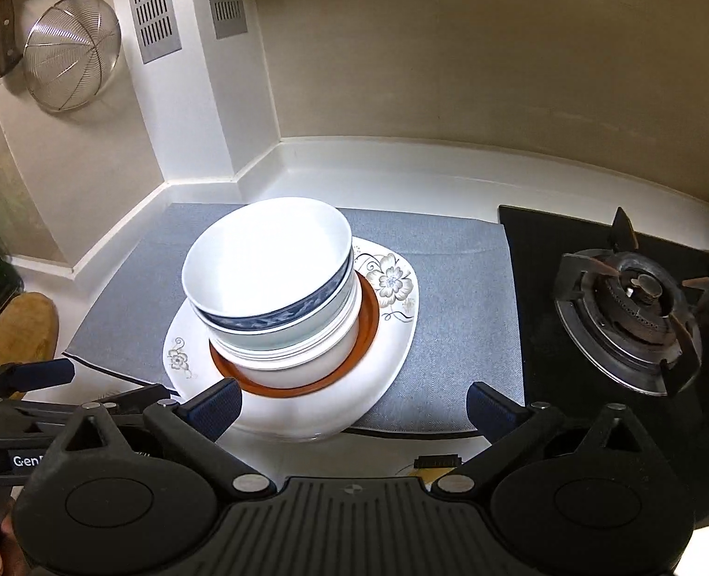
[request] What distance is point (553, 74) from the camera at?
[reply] Looks like 0.36 m.
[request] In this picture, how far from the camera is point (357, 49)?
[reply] I'd estimate 0.42 m.
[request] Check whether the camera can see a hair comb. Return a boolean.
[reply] False
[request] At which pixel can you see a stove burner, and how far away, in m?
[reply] (632, 310), 0.24 m
